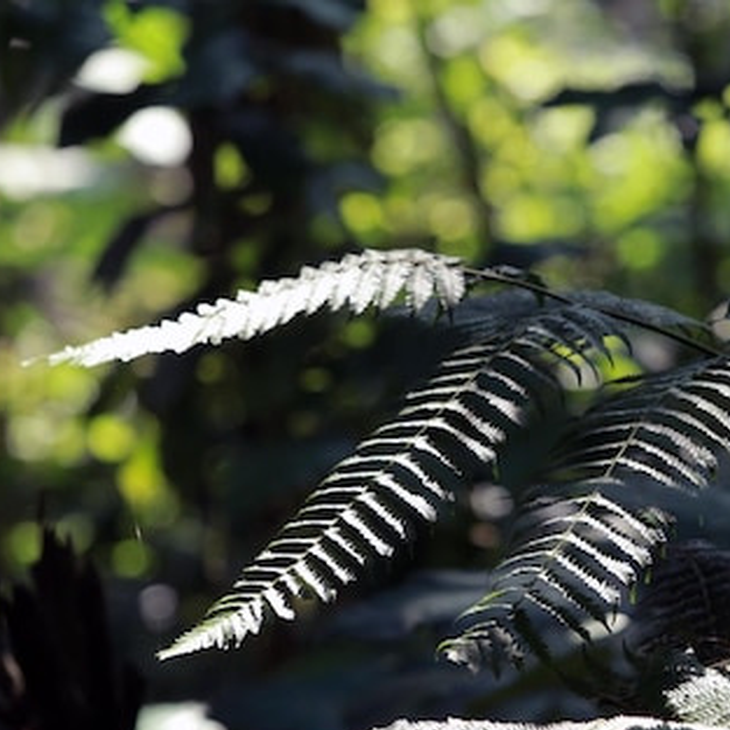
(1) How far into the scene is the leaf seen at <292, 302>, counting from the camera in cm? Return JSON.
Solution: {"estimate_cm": 97}
